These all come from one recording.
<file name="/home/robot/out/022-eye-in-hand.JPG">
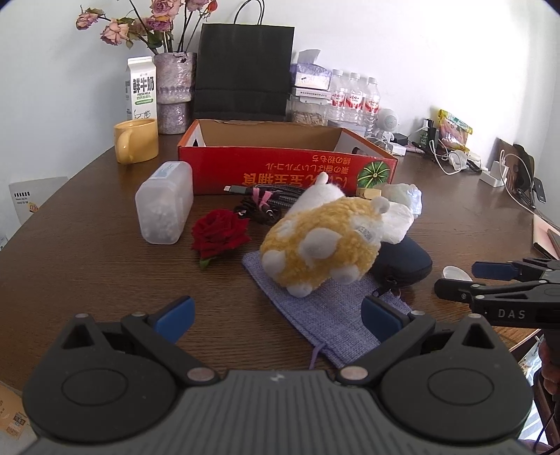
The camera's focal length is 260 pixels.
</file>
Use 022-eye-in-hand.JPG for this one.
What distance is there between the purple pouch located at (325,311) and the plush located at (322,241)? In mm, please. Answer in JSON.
{"estimate_mm": 74}
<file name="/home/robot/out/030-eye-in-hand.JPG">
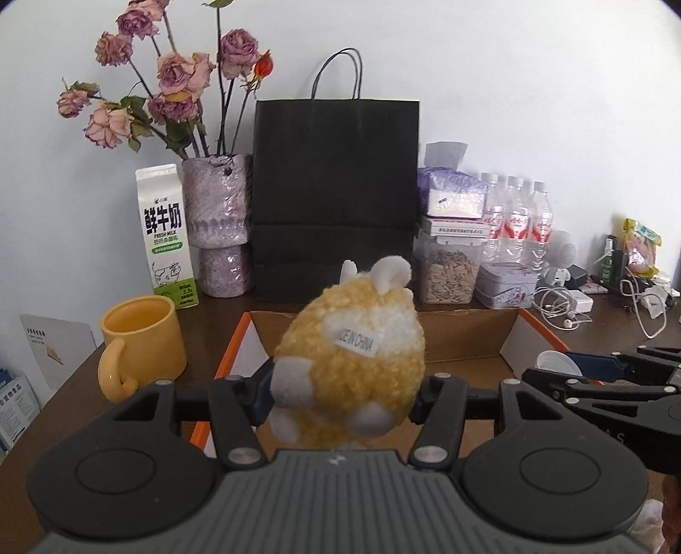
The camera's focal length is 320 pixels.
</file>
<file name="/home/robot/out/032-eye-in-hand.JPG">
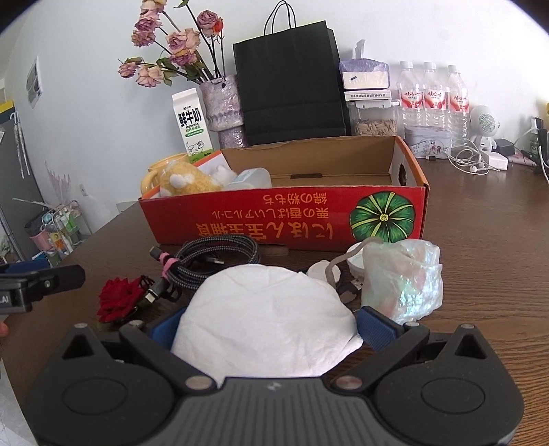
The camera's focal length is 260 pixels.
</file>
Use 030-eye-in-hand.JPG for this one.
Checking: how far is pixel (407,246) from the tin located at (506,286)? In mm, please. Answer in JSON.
{"estimate_mm": 191}
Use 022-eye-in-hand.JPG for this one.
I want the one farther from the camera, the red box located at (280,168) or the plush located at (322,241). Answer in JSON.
{"estimate": "red box"}
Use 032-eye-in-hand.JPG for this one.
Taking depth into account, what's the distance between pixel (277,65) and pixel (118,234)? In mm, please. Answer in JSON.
{"estimate_mm": 511}
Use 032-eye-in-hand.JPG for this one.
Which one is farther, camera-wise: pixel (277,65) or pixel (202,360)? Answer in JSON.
{"estimate": "pixel (277,65)"}
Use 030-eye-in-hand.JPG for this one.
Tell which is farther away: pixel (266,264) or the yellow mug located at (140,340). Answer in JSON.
{"estimate": "pixel (266,264)"}
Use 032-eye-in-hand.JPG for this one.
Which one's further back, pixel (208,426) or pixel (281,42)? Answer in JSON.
{"estimate": "pixel (281,42)"}
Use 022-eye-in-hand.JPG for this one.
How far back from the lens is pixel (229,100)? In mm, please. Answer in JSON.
{"estimate_mm": 641}
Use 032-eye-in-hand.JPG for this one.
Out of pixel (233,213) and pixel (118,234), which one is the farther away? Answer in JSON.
{"estimate": "pixel (118,234)"}
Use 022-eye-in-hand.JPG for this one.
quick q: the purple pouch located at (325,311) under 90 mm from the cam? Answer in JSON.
{"estimate": false}
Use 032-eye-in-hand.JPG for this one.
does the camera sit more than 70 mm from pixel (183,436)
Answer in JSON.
{"estimate": false}
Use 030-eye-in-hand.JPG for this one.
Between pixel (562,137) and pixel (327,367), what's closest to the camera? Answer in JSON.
{"estimate": "pixel (327,367)"}
